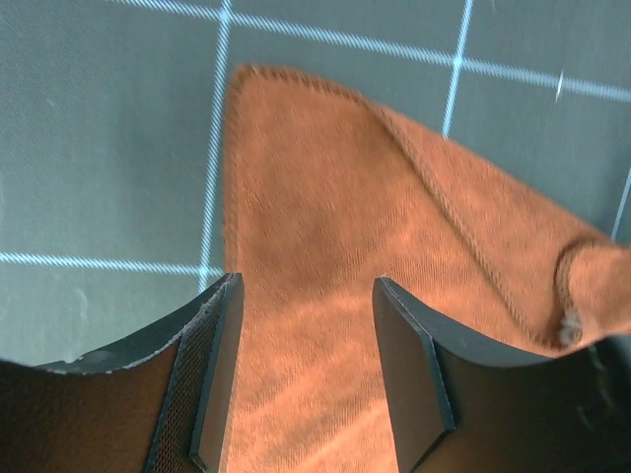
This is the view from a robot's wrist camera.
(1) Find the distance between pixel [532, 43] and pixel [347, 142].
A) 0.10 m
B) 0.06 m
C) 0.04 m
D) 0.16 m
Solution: A)
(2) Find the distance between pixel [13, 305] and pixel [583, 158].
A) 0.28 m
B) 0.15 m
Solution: A)
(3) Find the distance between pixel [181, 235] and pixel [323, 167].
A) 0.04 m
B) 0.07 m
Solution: B)
